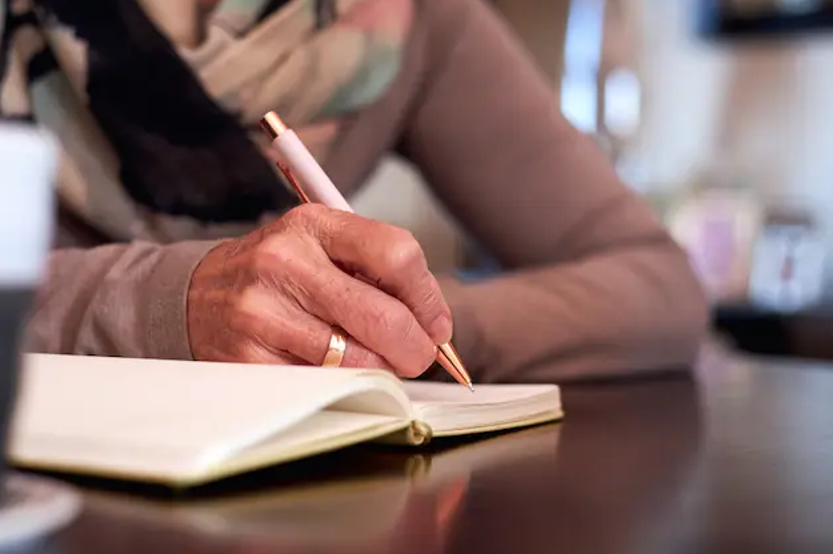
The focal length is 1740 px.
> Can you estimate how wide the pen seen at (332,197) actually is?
0.009 m
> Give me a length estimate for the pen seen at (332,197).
0.150 m
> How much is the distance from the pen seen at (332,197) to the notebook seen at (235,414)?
0.210 m
